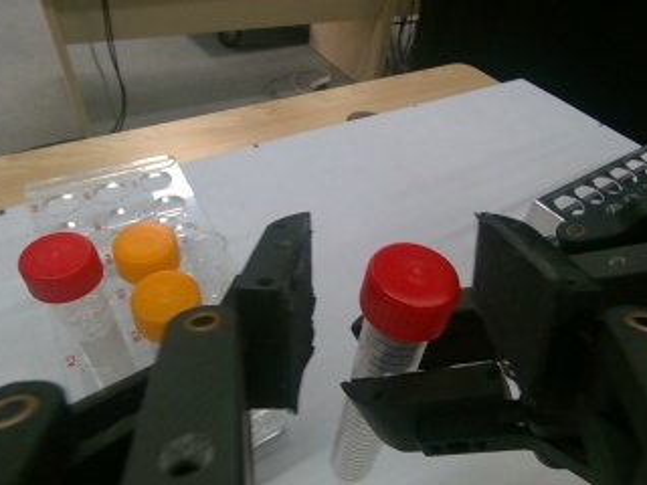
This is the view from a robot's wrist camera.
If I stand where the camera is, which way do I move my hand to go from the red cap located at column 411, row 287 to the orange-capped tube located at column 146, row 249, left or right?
left
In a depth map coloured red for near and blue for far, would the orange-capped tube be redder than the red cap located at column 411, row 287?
no
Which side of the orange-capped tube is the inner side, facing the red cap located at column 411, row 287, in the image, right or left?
right
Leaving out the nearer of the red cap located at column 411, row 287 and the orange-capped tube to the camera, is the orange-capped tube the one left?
yes
